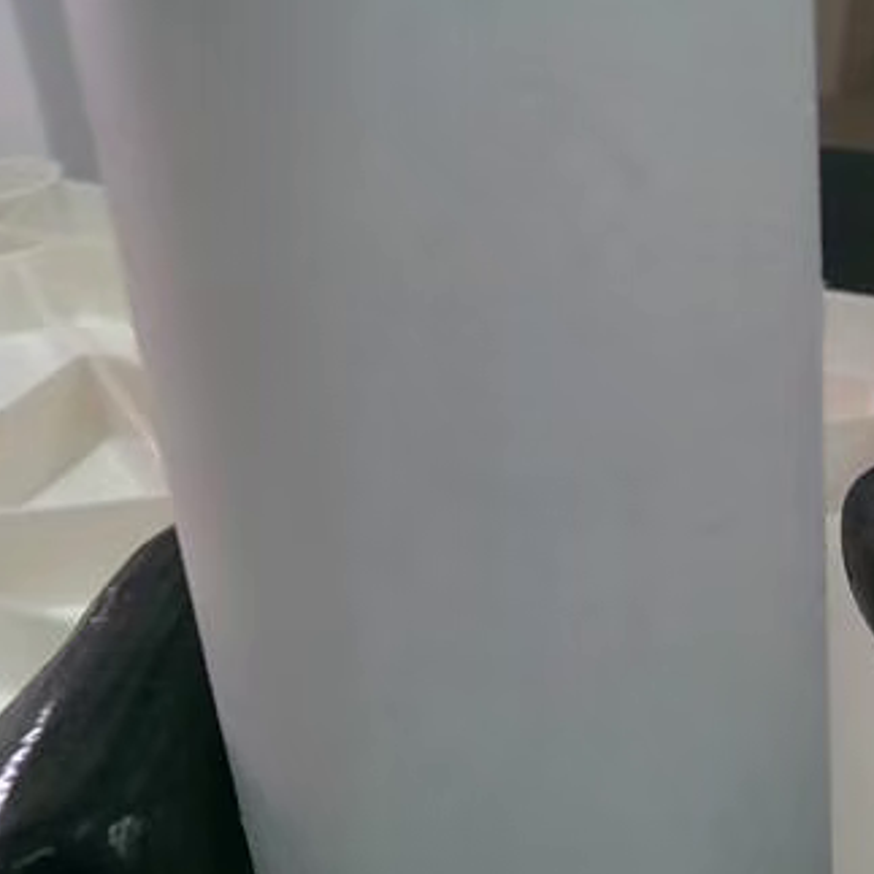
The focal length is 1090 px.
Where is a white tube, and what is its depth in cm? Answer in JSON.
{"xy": [445, 41], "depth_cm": 5.4}
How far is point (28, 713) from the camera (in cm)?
6.4
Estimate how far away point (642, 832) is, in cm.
6.5
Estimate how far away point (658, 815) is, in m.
0.065
